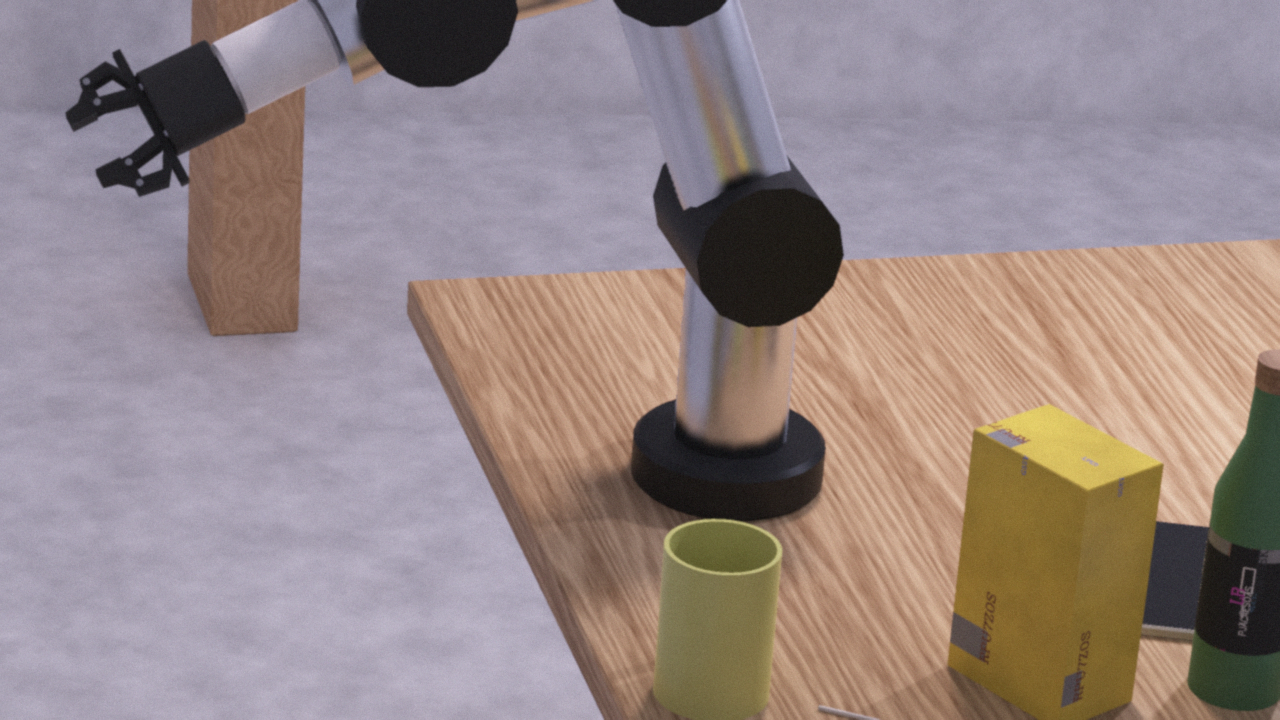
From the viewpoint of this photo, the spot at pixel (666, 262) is sixteen feet away.
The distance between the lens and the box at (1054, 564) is eight feet.
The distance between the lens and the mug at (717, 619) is eight feet.
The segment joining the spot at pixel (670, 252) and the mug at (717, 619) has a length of eight feet.
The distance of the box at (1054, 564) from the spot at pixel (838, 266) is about one foot.
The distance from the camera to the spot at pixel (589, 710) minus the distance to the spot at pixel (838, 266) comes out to four feet.
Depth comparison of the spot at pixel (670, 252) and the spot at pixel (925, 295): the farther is the spot at pixel (670, 252).
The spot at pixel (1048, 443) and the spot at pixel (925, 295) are two feet apart.
